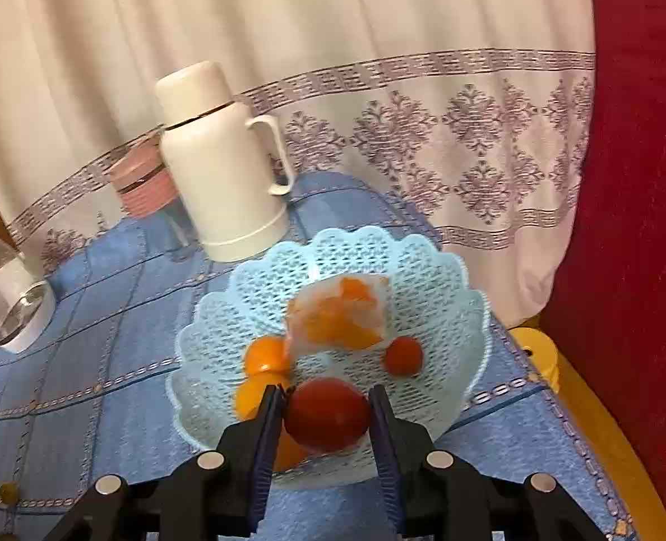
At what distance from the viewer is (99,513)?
0.045m

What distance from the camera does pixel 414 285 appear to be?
0.861ft

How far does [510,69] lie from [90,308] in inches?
34.99

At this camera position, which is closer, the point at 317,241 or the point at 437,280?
the point at 437,280

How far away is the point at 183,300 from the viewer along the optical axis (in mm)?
363

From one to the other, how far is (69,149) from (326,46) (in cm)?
49.1

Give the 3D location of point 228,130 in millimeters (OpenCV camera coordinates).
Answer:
(-113, -157, 347)

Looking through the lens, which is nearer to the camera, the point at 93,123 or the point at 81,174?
the point at 93,123

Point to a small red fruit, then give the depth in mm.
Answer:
(402, 356), 217 mm

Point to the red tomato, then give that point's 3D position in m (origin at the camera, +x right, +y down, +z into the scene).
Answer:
(327, 415), at (-0.002, 0.044, 0.099)

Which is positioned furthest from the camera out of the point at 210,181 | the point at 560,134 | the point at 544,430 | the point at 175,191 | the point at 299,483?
the point at 560,134

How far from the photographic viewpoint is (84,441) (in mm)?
229

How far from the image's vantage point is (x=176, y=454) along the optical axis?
0.209 meters

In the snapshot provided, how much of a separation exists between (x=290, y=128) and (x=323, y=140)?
2.58 inches

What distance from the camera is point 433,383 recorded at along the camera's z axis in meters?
0.204

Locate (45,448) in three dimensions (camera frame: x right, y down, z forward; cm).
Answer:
(-29.8, 17.3, 22.5)

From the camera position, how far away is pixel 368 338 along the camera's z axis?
0.219 meters

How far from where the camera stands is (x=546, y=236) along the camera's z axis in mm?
794

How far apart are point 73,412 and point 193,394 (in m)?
0.195
